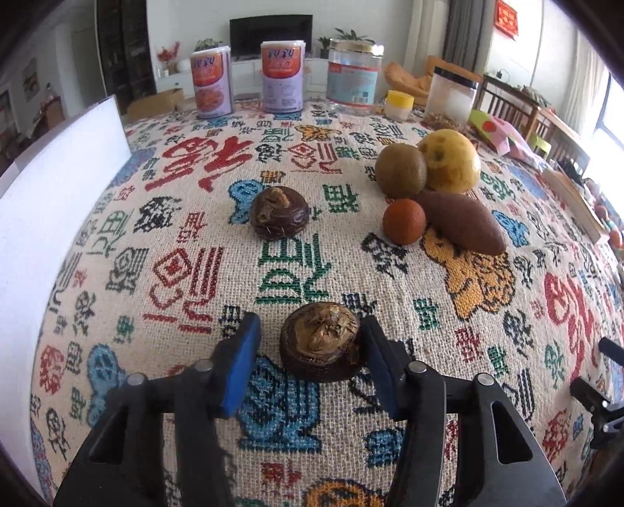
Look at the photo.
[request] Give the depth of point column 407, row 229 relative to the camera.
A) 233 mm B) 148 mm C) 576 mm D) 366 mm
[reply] B
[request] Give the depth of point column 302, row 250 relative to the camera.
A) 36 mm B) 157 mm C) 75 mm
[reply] B
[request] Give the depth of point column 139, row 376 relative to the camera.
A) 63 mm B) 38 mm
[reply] A
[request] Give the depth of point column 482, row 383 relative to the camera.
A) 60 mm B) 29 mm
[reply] A
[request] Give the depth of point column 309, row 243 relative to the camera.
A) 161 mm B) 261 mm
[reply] A
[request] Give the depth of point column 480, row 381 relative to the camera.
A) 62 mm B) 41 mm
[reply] A
